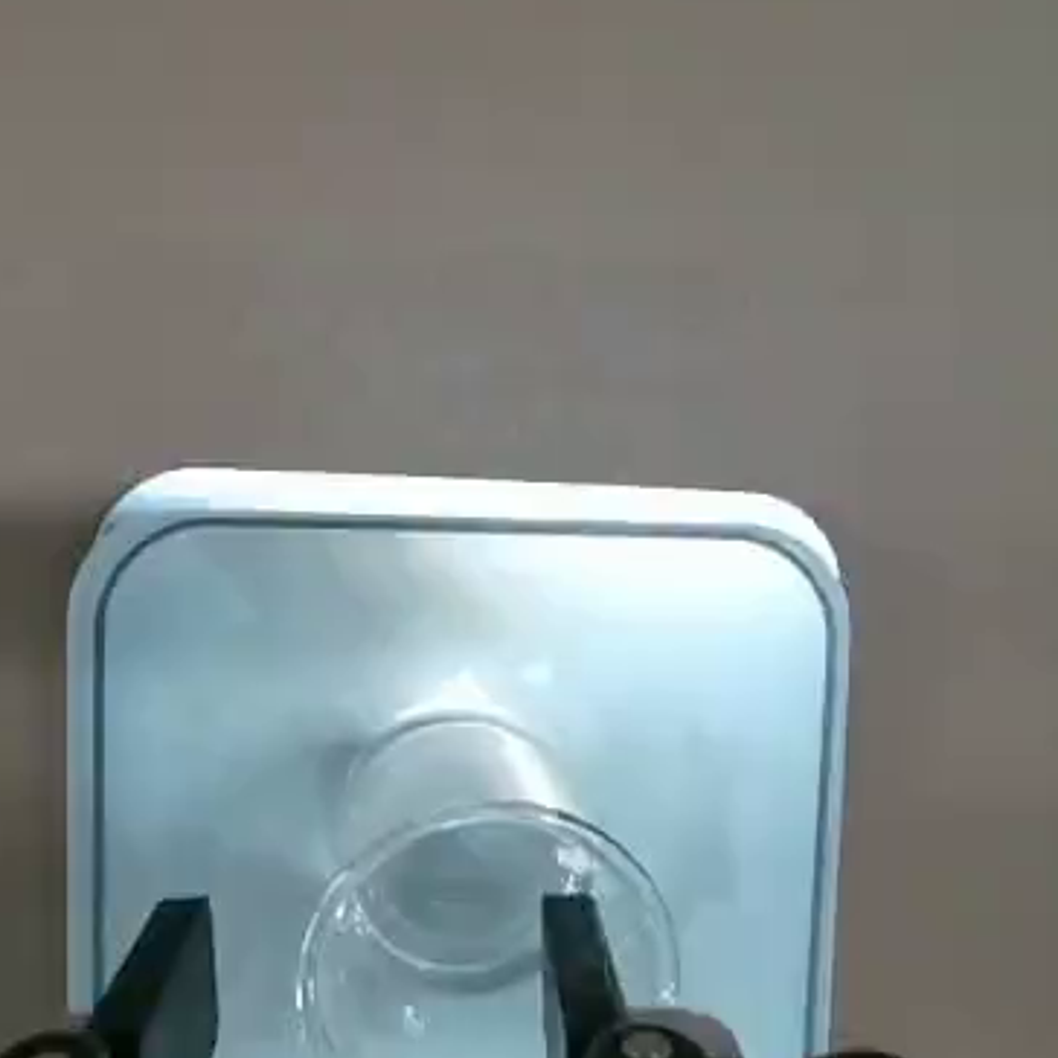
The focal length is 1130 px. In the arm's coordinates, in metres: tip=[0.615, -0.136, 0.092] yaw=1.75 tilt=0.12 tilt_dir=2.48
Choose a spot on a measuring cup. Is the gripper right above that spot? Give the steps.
Measuring cup: pixel (486, 980)
Where the gripper would land: (376, 840)
Error right in the image ≈ 0.020 m
Error up in the image ≈ -0.027 m
Image right, in the arm's axes = (cos(yaw), sin(yaw)) = (cos(1.75), sin(1.75)) = (-0.178, 0.984)
Image up, in the arm's axes = (-sin(yaw), cos(yaw)) = (-0.984, -0.178)
Move = error right · image right + error up · image up = 0.020 · (-0.178, 0.984) + (-0.027) · (-0.984, -0.178) = (0.023, 0.024) m
Target = tip + move = (0.615, -0.136) + (0.023, 0.024) = (0.638, -0.112) m
Length of the move = √(0.023² + 0.024²) = 0.033 m
Lined up (within 0.02 m)? 0.033 ≥ 0.02, so no
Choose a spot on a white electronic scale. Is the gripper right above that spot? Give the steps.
White electronic scale: pixel (196, 629)
Where the gripper would land: (376, 840)
Error right in the image ≈ -0.032 m
Error up in the image ≈ 0.038 m
Image right, in the arm's axes = (cos(yaw), sin(yaw)) = (cos(1.75), sin(1.75)) = (-0.178, 0.984)
Image up, in the arm's axes = (-sin(yaw), cos(yaw)) = (-0.984, -0.178)
Move = error right · image right + error up · image up = -0.032 · (-0.178, 0.984) + 0.038 · (-0.984, -0.178) = (-0.032, -0.038) m
Target = tip + move = (0.615, -0.136) + (-0.032, -0.038) = (0.583, -0.174) m
Length of the move = √((-0.032)² + (-0.038)²) = 0.050 m
Lined up (within 0.02 m)? 0.050 ≥ 0.02, so no
